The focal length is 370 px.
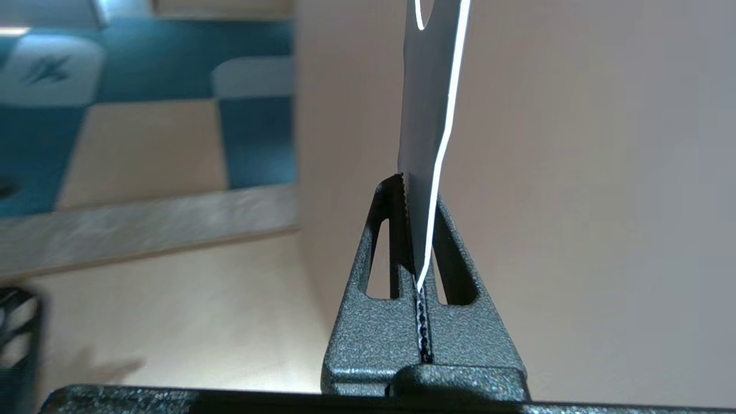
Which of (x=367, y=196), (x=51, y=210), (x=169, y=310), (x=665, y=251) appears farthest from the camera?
(x=51, y=210)

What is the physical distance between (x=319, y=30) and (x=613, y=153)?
57.3 cm

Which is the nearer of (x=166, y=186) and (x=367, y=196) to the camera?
(x=367, y=196)

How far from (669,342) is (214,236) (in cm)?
122.5

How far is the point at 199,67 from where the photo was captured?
2004mm

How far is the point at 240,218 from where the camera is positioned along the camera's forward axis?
128.9cm

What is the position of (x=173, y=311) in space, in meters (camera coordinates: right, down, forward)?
(-0.535, 0.291, 1.037)

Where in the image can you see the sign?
(428, 114)

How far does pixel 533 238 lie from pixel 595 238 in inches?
1.95

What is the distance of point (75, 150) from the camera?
144.5 centimetres

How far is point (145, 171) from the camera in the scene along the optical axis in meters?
1.410

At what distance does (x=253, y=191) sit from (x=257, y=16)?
1739mm

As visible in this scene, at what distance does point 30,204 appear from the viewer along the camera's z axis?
4.063ft

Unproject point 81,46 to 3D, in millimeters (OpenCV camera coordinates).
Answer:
(-1548, -878, 2027)

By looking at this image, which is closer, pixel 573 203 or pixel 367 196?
pixel 573 203

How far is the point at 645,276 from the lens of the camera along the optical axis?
0.202m

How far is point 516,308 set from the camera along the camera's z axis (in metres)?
0.301

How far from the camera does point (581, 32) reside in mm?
209
